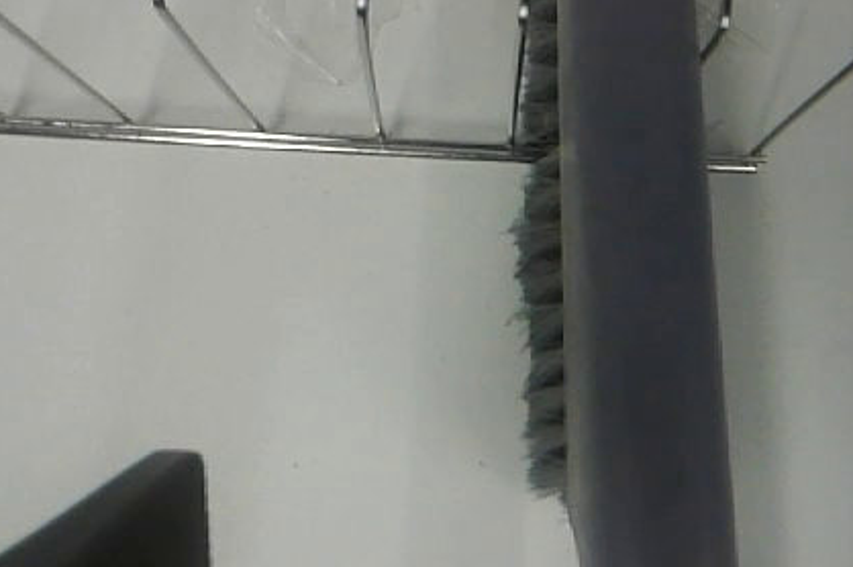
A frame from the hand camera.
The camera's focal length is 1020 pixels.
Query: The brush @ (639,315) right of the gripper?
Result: yes
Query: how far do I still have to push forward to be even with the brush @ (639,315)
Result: approximately 3.1 inches
